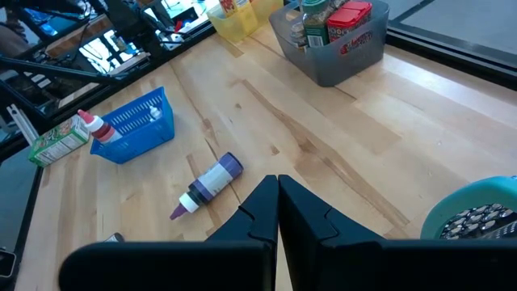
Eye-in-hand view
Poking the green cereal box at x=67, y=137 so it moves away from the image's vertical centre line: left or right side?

right

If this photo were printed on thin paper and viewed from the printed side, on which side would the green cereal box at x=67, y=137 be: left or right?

left

